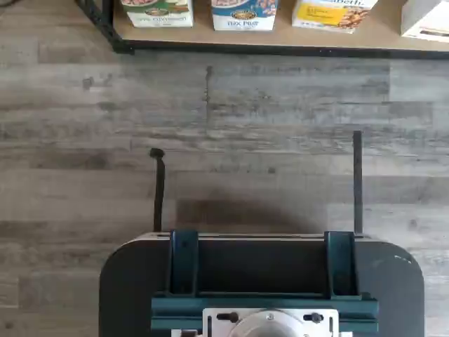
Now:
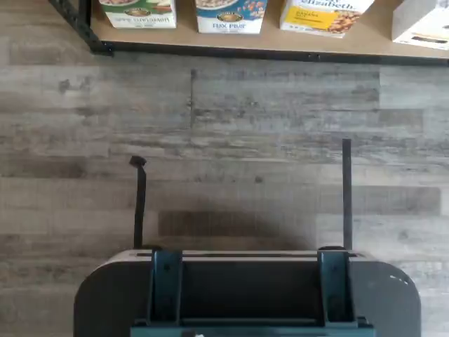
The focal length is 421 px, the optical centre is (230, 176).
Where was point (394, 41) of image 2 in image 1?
[403, 35]
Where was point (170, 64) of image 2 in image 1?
[188, 61]
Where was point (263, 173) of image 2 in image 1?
[276, 164]
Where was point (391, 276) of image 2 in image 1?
[395, 256]
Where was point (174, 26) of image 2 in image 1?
[191, 24]
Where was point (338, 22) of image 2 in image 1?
[347, 18]
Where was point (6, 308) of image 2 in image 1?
[35, 291]
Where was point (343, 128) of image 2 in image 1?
[354, 121]
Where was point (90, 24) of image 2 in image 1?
[113, 24]
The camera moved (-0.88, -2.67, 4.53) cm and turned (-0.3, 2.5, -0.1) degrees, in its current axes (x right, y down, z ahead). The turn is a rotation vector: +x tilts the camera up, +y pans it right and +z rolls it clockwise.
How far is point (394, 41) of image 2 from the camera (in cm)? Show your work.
In image 1: (403, 35)
Lens distortion: small
Corrected for the turn = (403, 35) rotated by (0.3, -2.5, 0.1) degrees = (382, 35)
Disparity in x = 382 − 394 = -12 px
Pixels from centre = 382 − 230 = 152 px
Depth = (focal length × move right − pixels from centre × move ahead) / disparity = (421 × (-0.88) − 152 × 4.53) / (-12) = (-370.48 − 688.56) / (-12) = -1059.04 / (-12) = 88.3 cm
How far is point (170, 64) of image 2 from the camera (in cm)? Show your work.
In image 1: (188, 61)
Lens distortion: small
Corrected for the turn = (188, 61) rotated by (0.3, -2.5, 0.1) degrees = (169, 58)
Disparity in y = 58 − 64 = -6 px, too small to triangulate
Depth ≈ 94.9 cm
